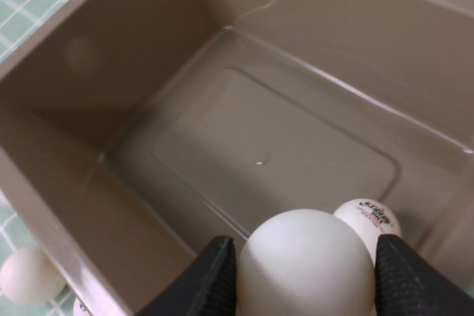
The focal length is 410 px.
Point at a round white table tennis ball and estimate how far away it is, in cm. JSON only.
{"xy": [306, 276], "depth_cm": 9.9}
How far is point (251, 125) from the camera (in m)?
0.312
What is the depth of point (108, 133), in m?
0.339
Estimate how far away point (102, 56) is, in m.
0.316
